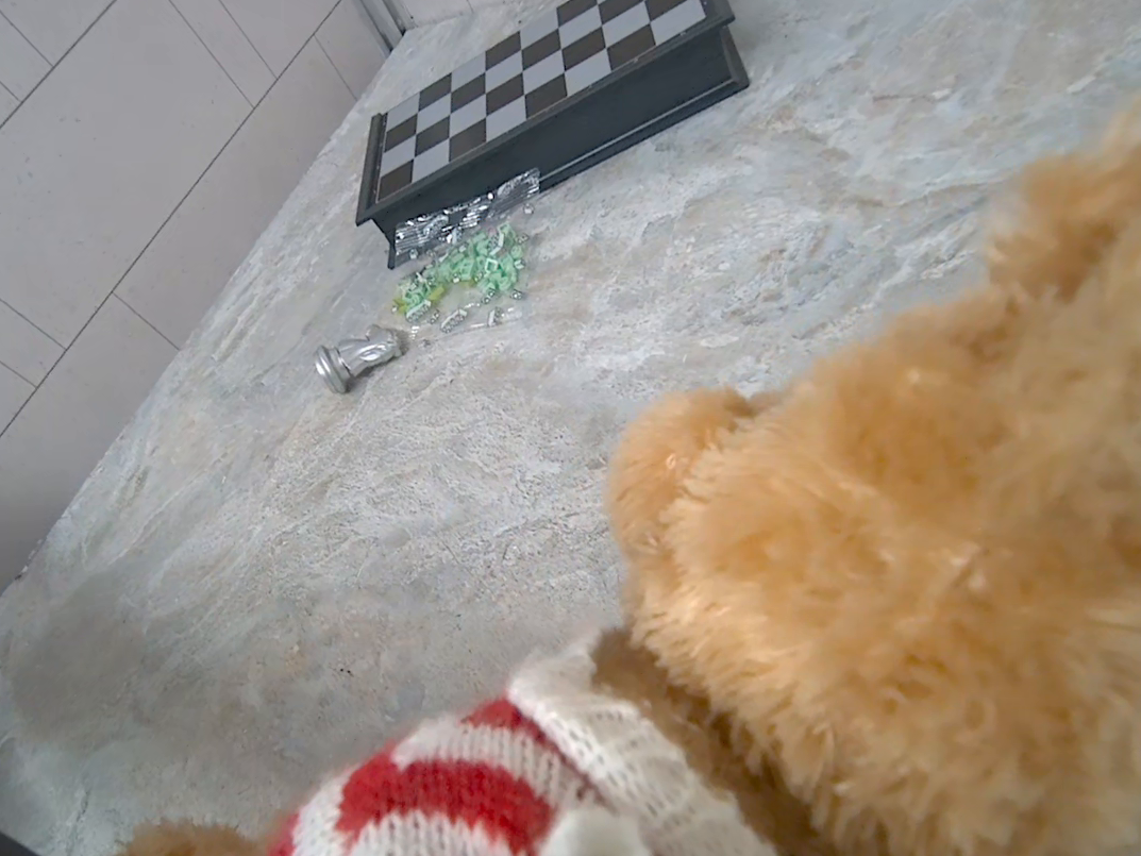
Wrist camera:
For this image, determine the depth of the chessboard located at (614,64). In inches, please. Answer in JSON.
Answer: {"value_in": 16.4}
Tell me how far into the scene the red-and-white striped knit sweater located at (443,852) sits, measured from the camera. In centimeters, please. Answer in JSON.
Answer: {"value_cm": 8.3}
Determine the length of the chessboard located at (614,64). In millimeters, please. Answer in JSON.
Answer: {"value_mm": 248}
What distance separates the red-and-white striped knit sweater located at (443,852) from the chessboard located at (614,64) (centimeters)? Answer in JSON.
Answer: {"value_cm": 44.0}
